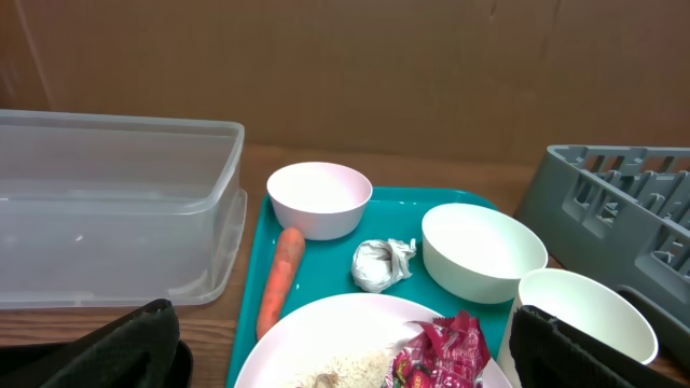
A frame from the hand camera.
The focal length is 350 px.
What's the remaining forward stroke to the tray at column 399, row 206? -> 340 millimeters forward.
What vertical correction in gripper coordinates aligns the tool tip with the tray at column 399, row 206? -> It's 146 millimeters down.
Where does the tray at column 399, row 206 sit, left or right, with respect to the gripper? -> For the tray at column 399, row 206, it's right.
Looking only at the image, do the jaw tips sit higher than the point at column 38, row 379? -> Yes.
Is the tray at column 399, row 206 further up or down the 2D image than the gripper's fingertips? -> In the 2D image, the tray at column 399, row 206 appears further up.
